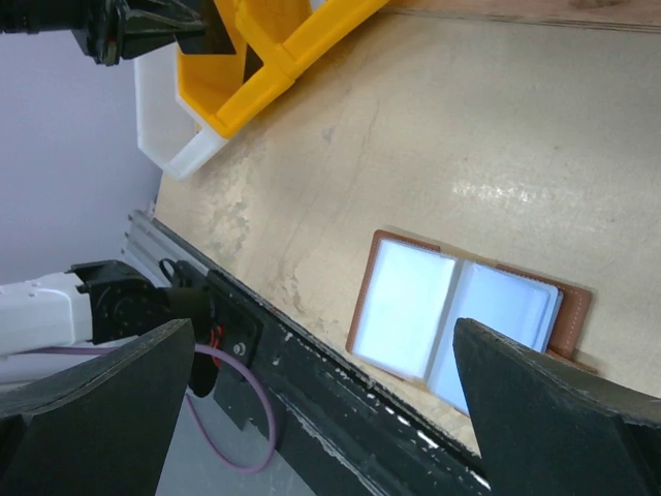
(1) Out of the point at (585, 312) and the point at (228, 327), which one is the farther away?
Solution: the point at (228, 327)
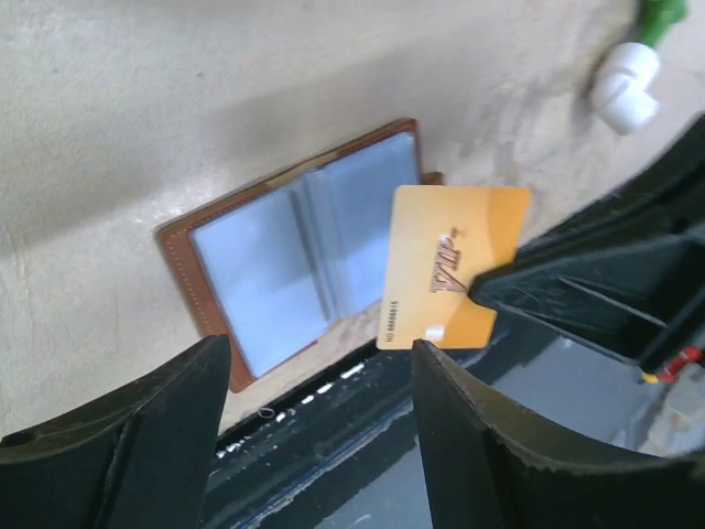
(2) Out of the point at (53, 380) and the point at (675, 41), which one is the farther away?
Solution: the point at (675, 41)
